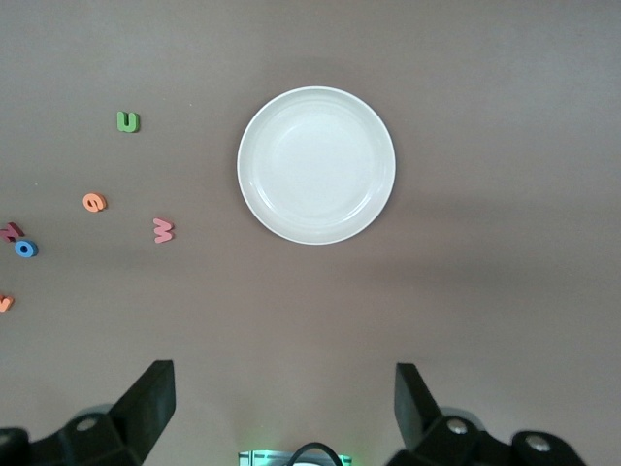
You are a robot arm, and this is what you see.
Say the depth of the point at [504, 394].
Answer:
About 61 cm
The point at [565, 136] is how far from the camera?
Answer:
About 48 cm
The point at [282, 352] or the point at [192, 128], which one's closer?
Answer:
The point at [192, 128]
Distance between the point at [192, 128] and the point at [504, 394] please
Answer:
About 62 cm
